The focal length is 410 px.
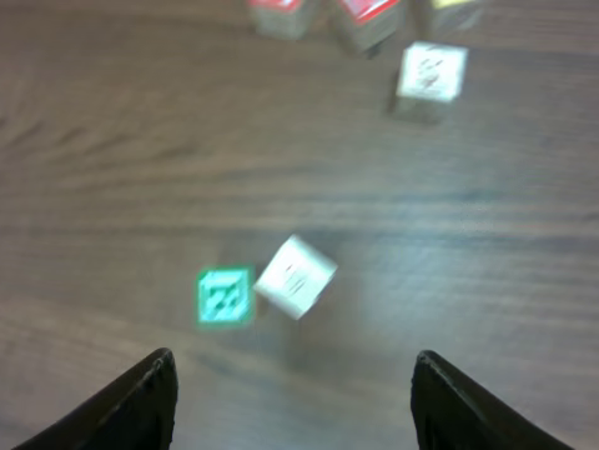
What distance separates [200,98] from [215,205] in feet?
0.25

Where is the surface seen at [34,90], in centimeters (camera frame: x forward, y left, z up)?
(28.4, 19.0, 9.6)

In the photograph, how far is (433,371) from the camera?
82mm

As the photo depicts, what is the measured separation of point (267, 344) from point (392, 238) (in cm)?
9.7

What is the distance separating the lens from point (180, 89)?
0.27 metres

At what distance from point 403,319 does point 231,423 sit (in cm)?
11.7

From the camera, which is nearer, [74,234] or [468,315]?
[468,315]

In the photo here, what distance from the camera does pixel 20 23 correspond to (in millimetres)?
294

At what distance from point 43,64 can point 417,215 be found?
0.28m

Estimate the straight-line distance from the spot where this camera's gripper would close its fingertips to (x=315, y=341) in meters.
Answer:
0.15

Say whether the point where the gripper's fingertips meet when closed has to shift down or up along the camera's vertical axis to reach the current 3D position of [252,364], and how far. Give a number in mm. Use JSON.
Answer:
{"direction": "down", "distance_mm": 48}

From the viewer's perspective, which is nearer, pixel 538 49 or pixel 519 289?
pixel 519 289

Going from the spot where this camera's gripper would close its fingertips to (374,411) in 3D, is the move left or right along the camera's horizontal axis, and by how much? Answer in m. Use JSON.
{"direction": "right", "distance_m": 0.044}

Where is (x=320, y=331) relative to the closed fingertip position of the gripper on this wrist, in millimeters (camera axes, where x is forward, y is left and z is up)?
(143, -14, -28)

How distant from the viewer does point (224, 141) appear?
0.26m

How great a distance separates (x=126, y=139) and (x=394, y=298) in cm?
20.2

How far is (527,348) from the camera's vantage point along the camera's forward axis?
0.23 metres

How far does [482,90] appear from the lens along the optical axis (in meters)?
0.25

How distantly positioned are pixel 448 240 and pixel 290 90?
0.14 m

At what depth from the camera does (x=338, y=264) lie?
242 millimetres

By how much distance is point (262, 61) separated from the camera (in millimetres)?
269

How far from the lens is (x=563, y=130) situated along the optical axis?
0.24 meters

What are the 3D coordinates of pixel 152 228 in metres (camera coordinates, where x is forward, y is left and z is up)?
(0.258, 0.094, -0.002)

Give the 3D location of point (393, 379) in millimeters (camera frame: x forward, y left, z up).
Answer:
(229, -53, -87)
